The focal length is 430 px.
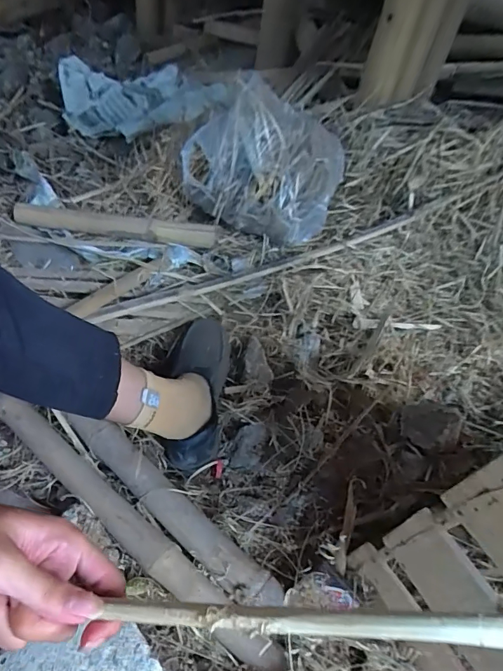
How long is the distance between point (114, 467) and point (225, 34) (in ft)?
5.53

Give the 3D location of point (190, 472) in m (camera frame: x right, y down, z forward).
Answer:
(-0.097, 0.219, 0.642)

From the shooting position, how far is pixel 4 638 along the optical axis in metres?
0.18

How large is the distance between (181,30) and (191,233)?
1134mm

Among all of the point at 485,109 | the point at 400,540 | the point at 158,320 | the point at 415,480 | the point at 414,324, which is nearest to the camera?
the point at 400,540

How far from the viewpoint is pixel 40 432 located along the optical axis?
0.58 metres

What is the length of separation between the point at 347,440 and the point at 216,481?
0.751ft

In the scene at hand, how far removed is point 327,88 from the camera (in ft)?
5.18

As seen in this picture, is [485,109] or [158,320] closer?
[158,320]

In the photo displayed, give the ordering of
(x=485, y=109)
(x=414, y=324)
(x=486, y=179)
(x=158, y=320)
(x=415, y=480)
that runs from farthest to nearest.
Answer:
(x=485, y=109)
(x=486, y=179)
(x=414, y=324)
(x=158, y=320)
(x=415, y=480)

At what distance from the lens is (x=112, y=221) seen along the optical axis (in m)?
0.95

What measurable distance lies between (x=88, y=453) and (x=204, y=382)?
0.21 metres

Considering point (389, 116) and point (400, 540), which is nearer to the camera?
point (400, 540)

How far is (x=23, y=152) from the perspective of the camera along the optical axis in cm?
110.3

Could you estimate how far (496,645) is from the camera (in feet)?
0.65

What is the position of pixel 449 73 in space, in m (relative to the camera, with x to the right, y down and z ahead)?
(0.485, -0.651, 1.506)

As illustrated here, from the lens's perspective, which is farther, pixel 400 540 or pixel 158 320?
pixel 158 320

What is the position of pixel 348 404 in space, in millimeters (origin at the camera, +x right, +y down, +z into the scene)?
(153, 129, 770)

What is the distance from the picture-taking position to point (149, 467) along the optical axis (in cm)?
57.6

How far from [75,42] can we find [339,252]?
1297 mm

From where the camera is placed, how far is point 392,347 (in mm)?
856

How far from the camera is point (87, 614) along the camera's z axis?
0.19 m

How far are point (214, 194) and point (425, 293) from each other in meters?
0.45
